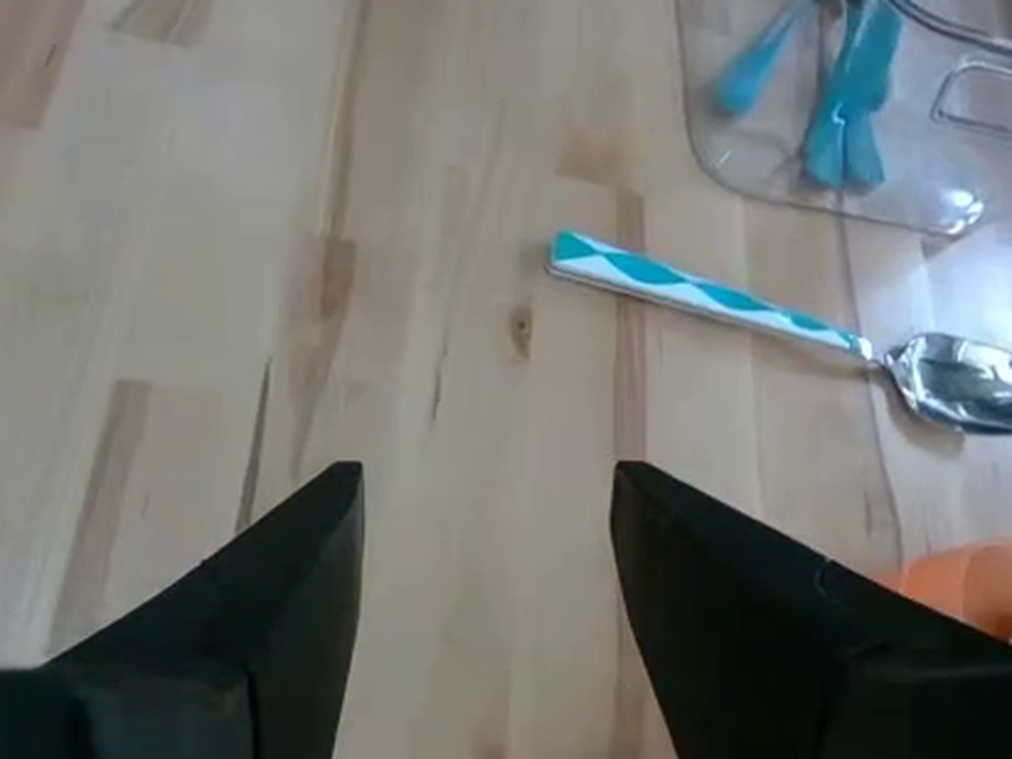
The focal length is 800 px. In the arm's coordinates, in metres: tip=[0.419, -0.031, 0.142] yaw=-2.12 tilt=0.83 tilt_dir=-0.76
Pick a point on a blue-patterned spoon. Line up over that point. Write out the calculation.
Blue-patterned spoon: at (781, 321)
Going straight down, the gripper lands at: (363, 631)
Offset right in the image ~ 0.149 m
Offset up in the image ~ 0.111 m
Image right, in the arm's axes = (cos(yaw), sin(yaw)) = (cos(-2.12), sin(-2.12)) = (-0.522, -0.853)
Image up, in the arm's axes = (-sin(yaw), cos(yaw)) = (0.853, -0.522)
Move = offset right * image right + offset up * image up = 0.149 * (-0.522, -0.853) + 0.111 * (0.853, -0.522) = (0.017, -0.185) m
Goal = tip + move = (0.419, -0.031) + (0.017, -0.185) = (0.436, -0.216) m
Distance to move = sqrt(0.017**2 + (-0.185)**2) = 0.186 m
Lined up to begin with (within 0.02 m)? 0.186 >= 0.02, so no
